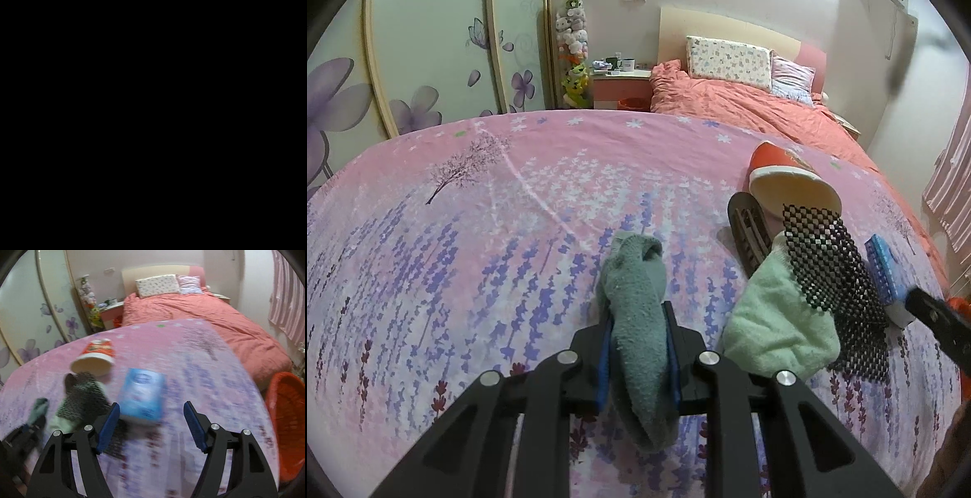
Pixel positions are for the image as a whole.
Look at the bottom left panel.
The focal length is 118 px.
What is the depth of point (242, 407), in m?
0.131
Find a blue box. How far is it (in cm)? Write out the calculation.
Position in the image: (142, 393)
Edge pixels: (120, 394), (163, 399)
Apparent size = sqrt((163 - 120)^2 + (399 - 394)^2) = 43 px
True size ≈ 5.2 cm
Depth = focal length * true size / apparent size = 118 * 5.2 / 43 = 14.3 cm
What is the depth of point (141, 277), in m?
1.445
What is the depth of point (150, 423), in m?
0.130
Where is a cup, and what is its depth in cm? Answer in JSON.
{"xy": [95, 358], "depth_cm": 18.0}
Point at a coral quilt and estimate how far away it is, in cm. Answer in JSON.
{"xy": [190, 315], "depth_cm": 96.5}
